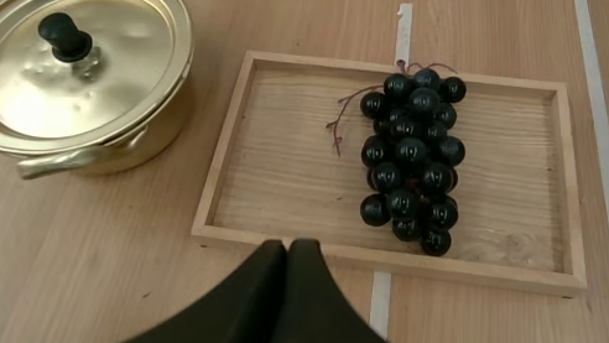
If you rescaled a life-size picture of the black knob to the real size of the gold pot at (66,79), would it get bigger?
Yes.
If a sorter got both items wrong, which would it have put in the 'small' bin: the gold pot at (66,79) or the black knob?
The gold pot.
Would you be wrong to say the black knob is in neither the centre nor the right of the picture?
No.
